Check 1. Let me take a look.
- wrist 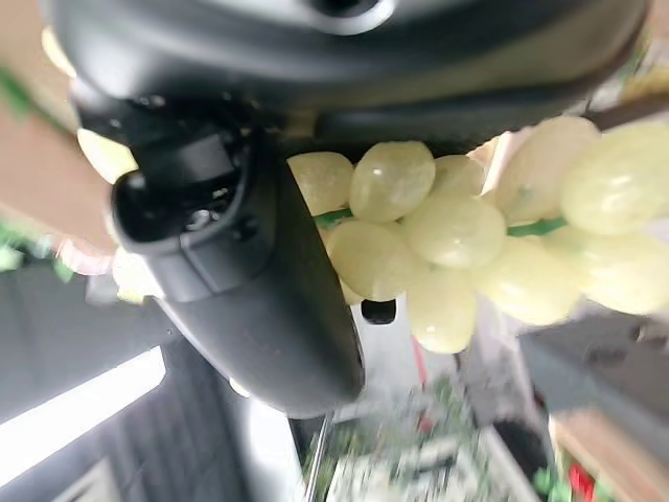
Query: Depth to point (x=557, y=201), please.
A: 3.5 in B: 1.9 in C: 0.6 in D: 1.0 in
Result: A
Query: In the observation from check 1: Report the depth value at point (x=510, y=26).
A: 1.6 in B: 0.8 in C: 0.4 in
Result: A
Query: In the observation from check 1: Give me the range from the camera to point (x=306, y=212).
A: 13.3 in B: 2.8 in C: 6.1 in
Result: B
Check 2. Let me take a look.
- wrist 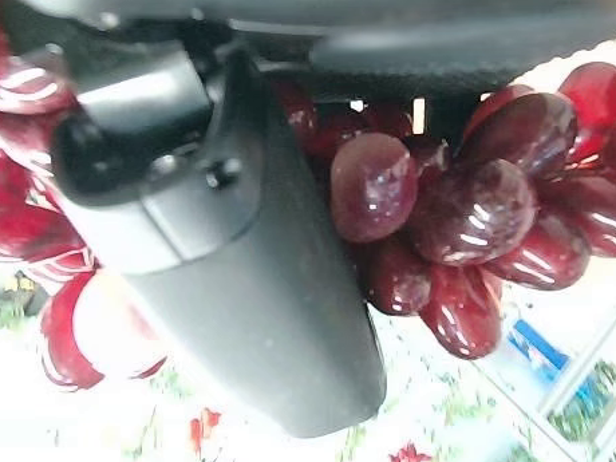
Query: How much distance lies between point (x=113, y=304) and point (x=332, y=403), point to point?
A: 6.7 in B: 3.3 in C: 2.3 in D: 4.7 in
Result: C
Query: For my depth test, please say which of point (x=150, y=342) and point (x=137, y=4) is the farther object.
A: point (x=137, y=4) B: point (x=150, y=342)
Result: B
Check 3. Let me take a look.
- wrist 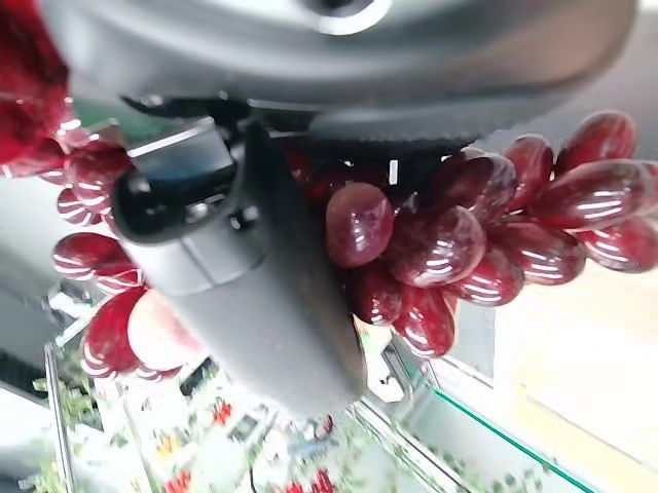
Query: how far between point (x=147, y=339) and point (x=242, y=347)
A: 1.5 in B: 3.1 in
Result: A
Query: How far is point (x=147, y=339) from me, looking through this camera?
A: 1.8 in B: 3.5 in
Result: B
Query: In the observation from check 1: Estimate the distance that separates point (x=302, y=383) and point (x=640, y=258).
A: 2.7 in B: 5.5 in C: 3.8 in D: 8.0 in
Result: C
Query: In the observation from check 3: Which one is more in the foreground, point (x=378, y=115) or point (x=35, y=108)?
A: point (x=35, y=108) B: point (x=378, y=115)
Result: B
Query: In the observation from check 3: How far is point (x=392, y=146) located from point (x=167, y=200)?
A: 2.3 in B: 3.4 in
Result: A
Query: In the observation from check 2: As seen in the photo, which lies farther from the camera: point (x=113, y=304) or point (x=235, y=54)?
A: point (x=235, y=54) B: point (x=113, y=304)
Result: B
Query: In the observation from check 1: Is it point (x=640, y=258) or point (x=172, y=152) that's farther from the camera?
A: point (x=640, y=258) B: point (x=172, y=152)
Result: A
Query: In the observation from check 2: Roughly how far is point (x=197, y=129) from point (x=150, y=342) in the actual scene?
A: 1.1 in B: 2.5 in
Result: B
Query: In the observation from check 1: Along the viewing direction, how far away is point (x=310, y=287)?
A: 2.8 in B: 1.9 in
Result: A
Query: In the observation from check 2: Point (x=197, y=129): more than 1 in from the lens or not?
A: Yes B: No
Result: A
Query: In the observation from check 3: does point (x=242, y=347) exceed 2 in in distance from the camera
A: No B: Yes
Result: B
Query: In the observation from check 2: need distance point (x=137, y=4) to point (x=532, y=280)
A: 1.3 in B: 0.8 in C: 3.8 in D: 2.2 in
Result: C
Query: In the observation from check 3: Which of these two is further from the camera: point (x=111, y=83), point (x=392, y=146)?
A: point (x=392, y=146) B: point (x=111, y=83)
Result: A
